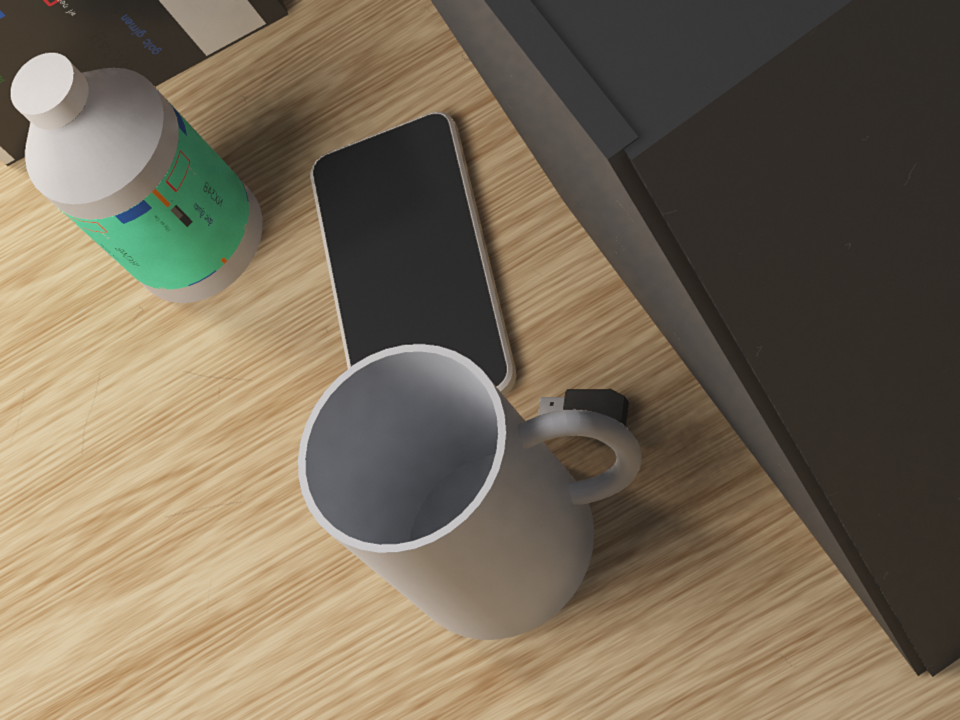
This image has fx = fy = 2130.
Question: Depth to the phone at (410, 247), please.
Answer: It's about 97 centimeters away.

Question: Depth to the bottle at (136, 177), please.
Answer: It's about 92 centimeters away.

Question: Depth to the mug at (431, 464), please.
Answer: It's about 91 centimeters away.

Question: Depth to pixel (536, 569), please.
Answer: It's about 85 centimeters away.

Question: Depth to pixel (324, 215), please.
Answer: It's about 100 centimeters away.

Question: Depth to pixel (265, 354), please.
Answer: It's about 99 centimeters away.

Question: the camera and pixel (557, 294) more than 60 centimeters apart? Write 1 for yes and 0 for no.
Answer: 1

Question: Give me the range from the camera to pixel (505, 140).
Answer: 99 centimeters from the camera.

